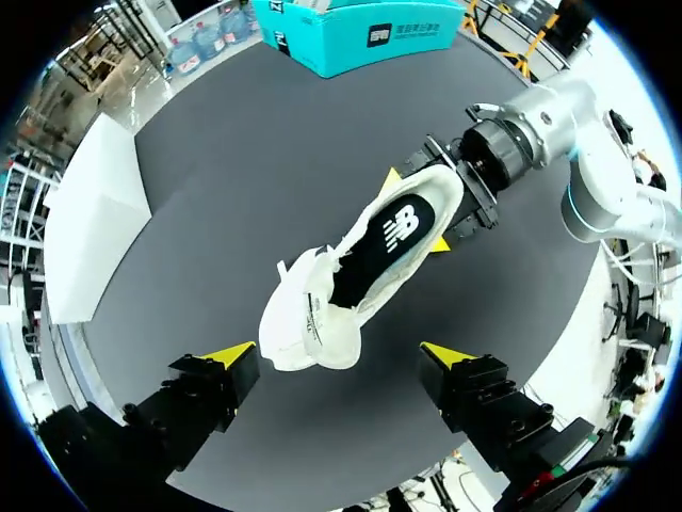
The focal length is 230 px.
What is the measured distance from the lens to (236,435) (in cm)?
27.0

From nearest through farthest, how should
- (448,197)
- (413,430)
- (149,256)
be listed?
(448,197) < (413,430) < (149,256)

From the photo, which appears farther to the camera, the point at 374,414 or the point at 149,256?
the point at 149,256

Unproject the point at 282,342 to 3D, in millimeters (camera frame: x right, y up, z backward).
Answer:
(-61, -88, -228)

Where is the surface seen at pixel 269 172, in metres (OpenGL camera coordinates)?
(-0.104, 0.133, -0.305)

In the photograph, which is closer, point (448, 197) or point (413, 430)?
point (448, 197)

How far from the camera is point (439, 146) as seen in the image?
8.63 inches

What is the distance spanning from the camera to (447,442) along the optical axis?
0.263 metres

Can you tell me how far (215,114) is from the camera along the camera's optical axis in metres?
0.319

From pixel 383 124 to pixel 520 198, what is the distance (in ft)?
0.917

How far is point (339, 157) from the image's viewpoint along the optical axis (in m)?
0.305

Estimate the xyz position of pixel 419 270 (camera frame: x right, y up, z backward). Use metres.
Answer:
(0.108, -0.012, -0.289)

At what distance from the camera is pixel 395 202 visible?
260 millimetres

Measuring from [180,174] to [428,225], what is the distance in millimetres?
411

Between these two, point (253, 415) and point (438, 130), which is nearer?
point (253, 415)

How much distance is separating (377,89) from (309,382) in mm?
495

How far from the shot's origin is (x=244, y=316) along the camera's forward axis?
28.7cm

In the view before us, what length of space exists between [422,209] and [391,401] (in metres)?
0.266

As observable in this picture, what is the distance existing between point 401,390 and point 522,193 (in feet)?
1.309

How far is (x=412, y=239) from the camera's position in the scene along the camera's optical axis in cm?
25.1

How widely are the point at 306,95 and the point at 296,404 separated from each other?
0.503 metres

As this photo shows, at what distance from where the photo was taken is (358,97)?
1.036 feet

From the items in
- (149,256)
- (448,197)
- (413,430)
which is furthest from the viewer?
(149,256)
